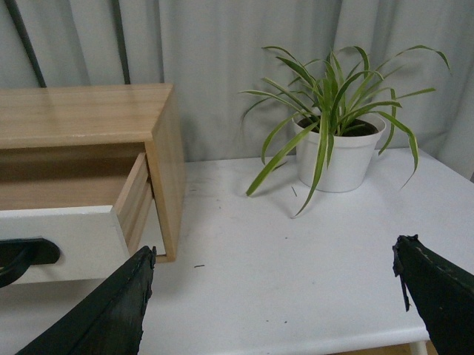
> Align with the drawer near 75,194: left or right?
Left
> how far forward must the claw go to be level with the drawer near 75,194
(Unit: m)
0.240 m
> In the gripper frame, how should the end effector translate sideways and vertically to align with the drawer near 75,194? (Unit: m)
0.217 m left; 0.133 m down
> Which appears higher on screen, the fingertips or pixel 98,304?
The fingertips
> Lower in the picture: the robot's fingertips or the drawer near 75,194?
The robot's fingertips
